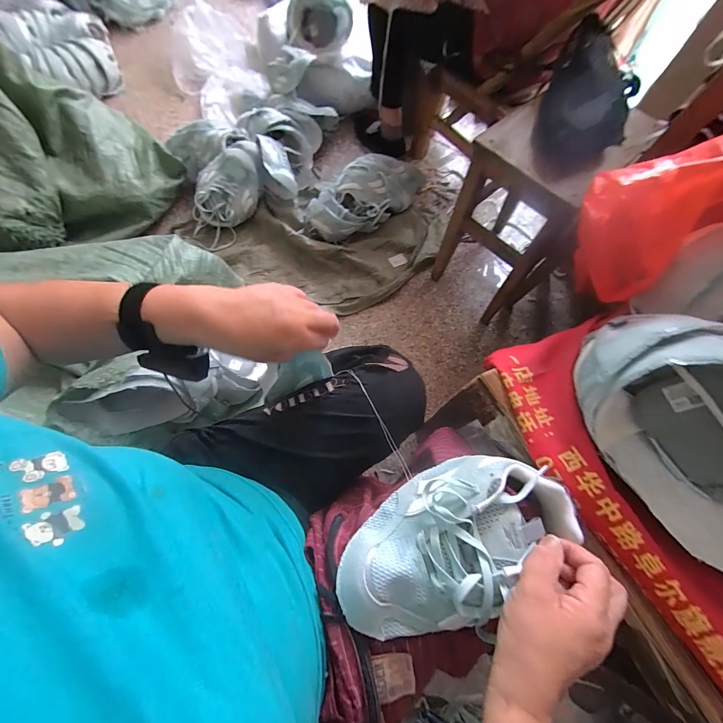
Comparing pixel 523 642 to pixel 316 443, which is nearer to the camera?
pixel 523 642

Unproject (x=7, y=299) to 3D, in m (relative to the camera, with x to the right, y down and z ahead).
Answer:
(-0.320, -0.056, 0.301)

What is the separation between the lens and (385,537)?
1.086 feet

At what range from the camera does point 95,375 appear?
660 millimetres

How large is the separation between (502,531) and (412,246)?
87.3 cm

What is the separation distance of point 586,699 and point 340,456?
68.1 centimetres

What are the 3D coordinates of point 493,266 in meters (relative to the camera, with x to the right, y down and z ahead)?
(0.404, -0.289, 1.018)

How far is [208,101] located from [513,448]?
5.259ft

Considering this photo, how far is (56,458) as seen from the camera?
20.7 centimetres

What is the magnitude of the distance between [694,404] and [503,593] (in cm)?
26.3

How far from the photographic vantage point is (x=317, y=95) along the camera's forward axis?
3.816 feet

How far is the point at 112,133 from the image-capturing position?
3.156ft

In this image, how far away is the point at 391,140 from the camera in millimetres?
1142

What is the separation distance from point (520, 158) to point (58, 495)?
0.739 metres

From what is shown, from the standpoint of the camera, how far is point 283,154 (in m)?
1.059

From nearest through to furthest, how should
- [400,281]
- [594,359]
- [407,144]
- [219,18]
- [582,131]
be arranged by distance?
[594,359] < [582,131] < [400,281] < [407,144] < [219,18]

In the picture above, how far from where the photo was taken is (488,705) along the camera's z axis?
241 millimetres

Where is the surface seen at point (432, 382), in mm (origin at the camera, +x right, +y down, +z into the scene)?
(189, 56, 891)

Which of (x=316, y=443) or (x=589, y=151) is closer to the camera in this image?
(x=316, y=443)

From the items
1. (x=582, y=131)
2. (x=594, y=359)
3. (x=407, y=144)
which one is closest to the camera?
(x=594, y=359)

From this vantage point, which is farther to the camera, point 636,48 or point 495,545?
point 636,48

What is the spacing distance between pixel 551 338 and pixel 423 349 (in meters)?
0.500

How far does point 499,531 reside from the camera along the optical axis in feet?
1.024
